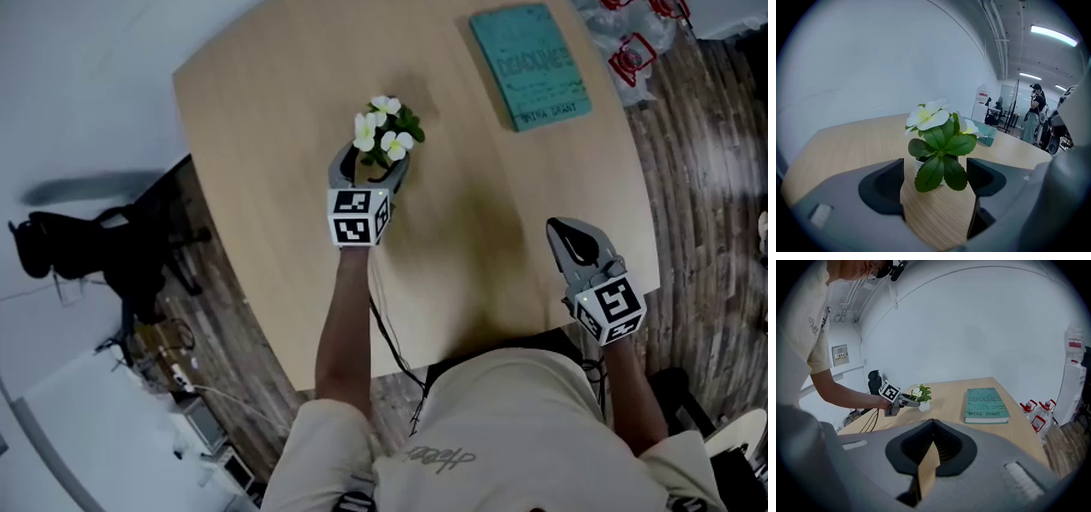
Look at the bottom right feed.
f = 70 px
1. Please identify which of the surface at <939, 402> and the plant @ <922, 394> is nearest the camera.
The plant @ <922, 394> is closer to the camera.
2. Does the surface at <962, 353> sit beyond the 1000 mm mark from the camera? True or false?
False
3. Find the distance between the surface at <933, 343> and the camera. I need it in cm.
That's 77.7 cm.
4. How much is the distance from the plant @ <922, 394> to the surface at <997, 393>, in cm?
It's about 38.5 cm.
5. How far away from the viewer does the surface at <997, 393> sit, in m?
Close to 0.312 m.
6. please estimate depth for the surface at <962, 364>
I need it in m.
Roughly 0.735 m from the viewpoint.
